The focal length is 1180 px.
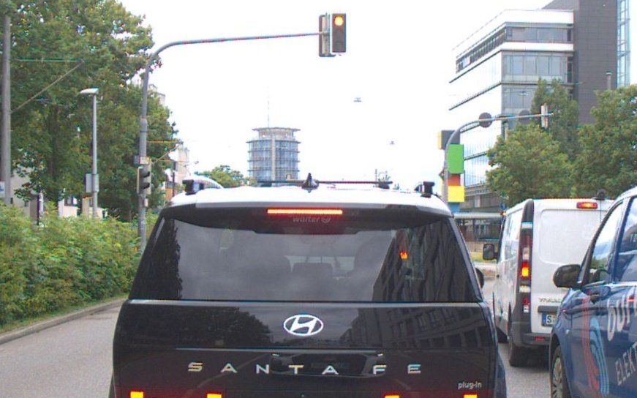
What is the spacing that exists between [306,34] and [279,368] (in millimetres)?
23910

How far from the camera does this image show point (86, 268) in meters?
23.0

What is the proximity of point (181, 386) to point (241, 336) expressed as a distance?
0.33 metres

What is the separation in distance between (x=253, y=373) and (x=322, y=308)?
391mm

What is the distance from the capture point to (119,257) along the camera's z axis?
83.2 ft

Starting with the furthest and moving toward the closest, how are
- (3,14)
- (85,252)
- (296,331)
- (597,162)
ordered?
1. (597,162)
2. (3,14)
3. (85,252)
4. (296,331)

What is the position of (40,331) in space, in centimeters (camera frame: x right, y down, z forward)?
(-451, 205, 1927)

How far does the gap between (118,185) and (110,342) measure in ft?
191

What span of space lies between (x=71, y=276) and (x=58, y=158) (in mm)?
30186

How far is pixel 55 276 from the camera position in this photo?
2133 cm

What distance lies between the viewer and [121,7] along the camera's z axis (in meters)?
58.1

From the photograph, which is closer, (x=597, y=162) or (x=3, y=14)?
(x=3, y=14)

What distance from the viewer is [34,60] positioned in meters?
42.1

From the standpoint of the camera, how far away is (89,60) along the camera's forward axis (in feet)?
153

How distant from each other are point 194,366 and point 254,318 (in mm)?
315

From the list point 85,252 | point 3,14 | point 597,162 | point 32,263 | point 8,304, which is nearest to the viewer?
point 8,304

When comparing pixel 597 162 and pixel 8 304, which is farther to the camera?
pixel 597 162

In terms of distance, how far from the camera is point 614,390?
7887 millimetres

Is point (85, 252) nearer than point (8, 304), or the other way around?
point (8, 304)

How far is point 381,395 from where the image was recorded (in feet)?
16.4

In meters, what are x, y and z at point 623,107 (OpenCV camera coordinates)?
(17.35, -4.94, 66.91)

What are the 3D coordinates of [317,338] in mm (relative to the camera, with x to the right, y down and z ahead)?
(-7, 573, 5076)

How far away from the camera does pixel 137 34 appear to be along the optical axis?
57004mm
